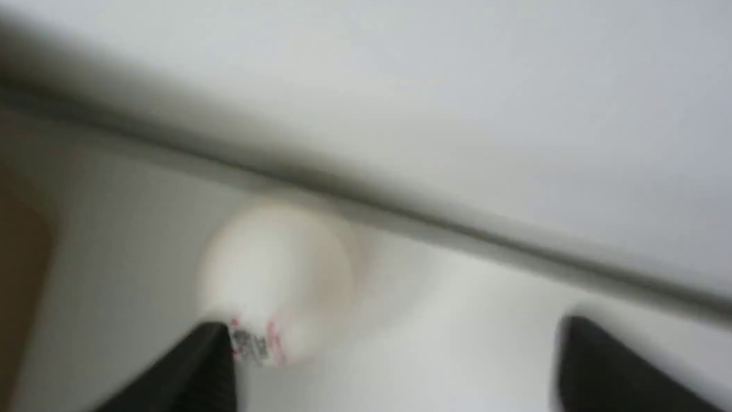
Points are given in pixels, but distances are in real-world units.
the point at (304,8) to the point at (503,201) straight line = 7.1 centimetres
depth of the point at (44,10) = 10.0 centimetres
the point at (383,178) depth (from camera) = 14.2 centimetres
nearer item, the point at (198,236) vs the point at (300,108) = the point at (300,108)
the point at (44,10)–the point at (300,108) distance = 4.2 centimetres
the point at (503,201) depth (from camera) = 13.0 centimetres
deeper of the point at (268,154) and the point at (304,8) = the point at (268,154)
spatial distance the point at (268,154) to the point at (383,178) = 3.2 centimetres
